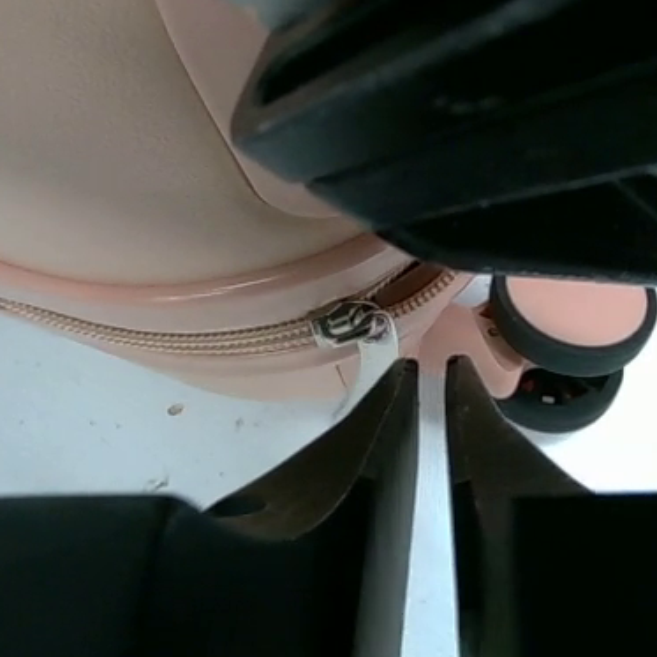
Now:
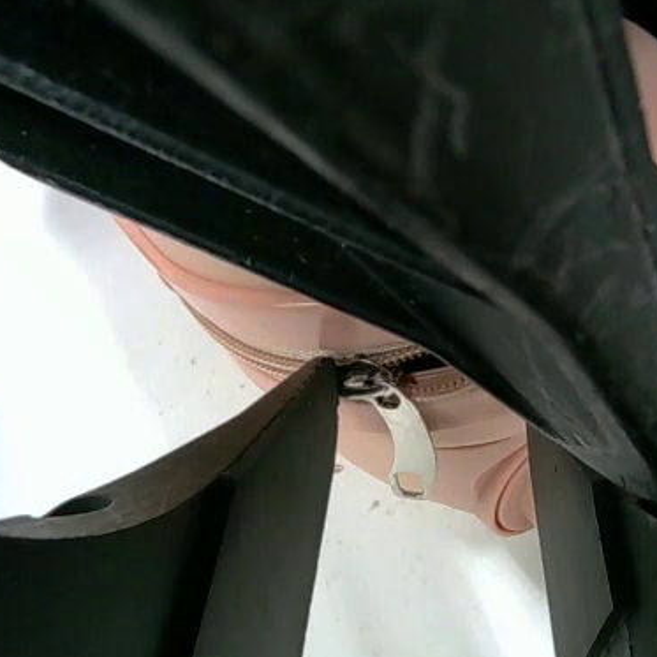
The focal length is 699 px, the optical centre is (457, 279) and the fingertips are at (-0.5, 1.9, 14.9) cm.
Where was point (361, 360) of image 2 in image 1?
[346, 303]
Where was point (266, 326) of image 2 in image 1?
[272, 304]
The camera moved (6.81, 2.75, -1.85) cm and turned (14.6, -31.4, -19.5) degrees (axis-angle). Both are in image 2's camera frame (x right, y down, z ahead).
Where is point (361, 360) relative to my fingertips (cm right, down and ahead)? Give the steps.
In image 1: (346, 303)
Lens distortion: small
With the camera's turn undone = (346, 303) rotated by (-14.6, 31.4, 19.5) degrees = (706, 523)
Disparity in x = 706 − 361 = 345 px
Pixels from centre = 706 − 457 = 249 px
Depth = (focal length × move right − pixels from centre × move ahead) / disparity = (699 × 6.81 − 249 × (-1.85)) / 345 = (4760.19 − (-460.65)) / 345 = 5220.84 / 345 = 15.1 cm
Right of the camera = (x − centre x) × depth / focal length = (361 − 457) × 15.1 / 699 = -2.1 cm
Down from the camera = (y − centre y) × depth / focal length = (360 − 279) × 15.1 / 699 = 1.7 cm
From the fingertips = (right, down, depth) − fingertips = (-2.1, 1.7, 15.1) − (-0.5, 1.9, 14.9) = (-1.6, -0.2, 0.2) cm
Would the fingertips close on that exact spot? yes
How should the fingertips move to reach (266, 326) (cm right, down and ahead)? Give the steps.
In image 1: (272, 304)
Lens distortion: small
With the camera's turn undone = (272, 304) rotated by (-14.6, 31.4, 19.5) degrees = (630, 491)
Disparity in x = 630 − 266 = 364 px
Pixels from centre = 630 − 457 = 173 px
Depth = (focal length × move right − pixels from centre × move ahead) / disparity = (699 × 6.81 − 173 × (-1.85)) / 364 = (4760.19 − (-320.05)) / 364 = 5080.24 / 364 = 14.0 cm
Right of the camera = (x − centre x) × depth / focal length = (266 − 457) × 14.0 / 699 = -3.8 cm
Down from the camera = (y − centre y) × depth / focal length = (326 − 279) × 14.0 / 699 = 0.9 cm
From the fingertips = (right, down, depth) − fingertips = (-3.8, 0.9, 14.0) − (-0.5, 1.9, 14.9) = (-3.3, -1.0, -0.9) cm
Would the fingertips close on that exact spot? maybe
